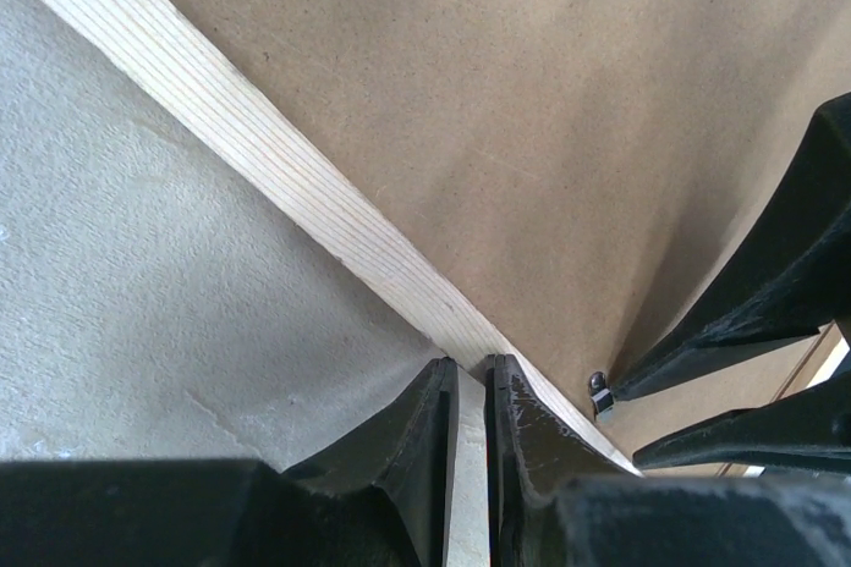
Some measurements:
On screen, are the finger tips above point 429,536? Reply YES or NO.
YES.
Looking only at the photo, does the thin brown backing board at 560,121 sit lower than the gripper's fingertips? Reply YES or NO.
NO.
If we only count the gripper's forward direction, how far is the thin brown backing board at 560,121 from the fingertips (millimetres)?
The thin brown backing board at 560,121: 61 mm.
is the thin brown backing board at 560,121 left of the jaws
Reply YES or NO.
NO.
